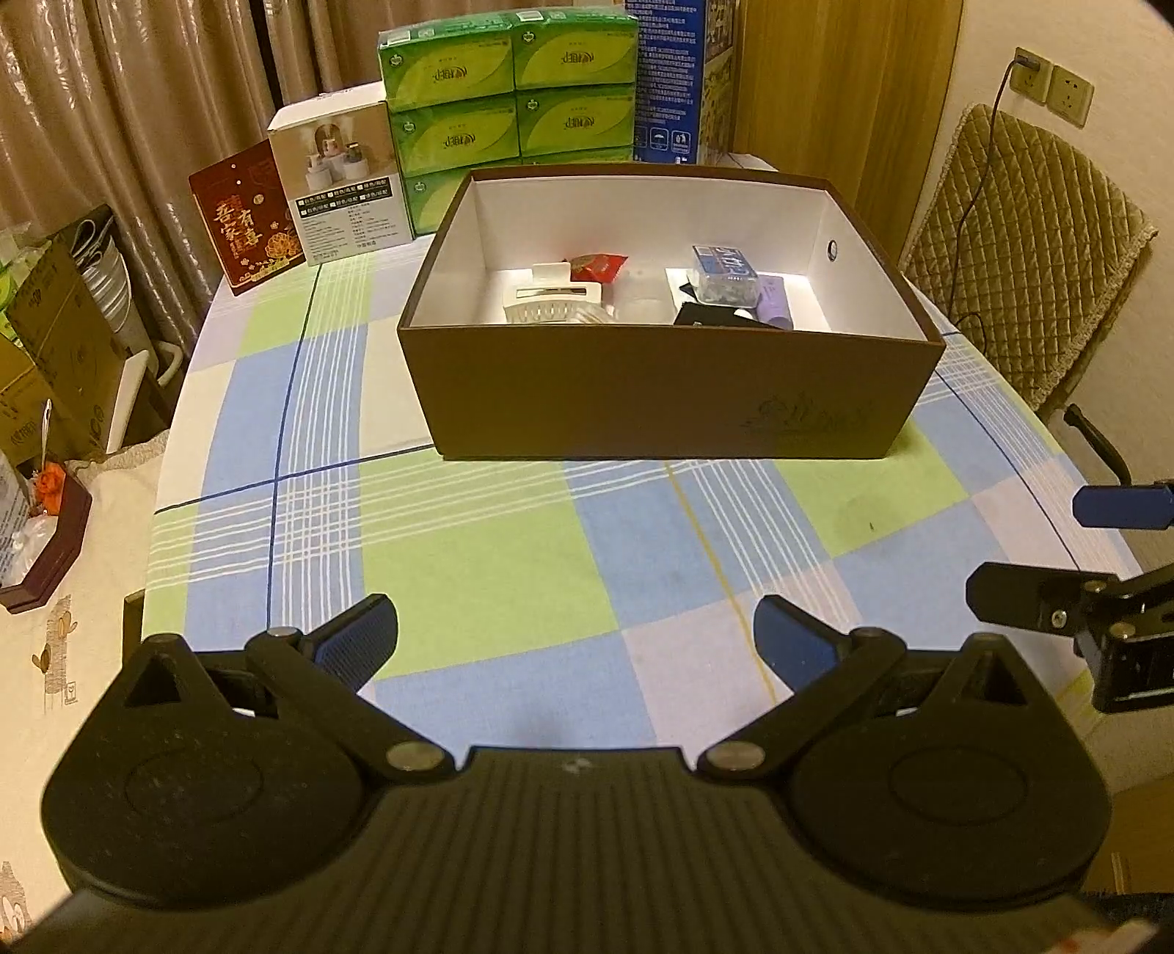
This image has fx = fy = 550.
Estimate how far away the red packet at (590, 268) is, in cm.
49.6
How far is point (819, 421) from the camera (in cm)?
34.3
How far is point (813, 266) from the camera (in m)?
0.490
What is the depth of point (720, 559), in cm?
33.7
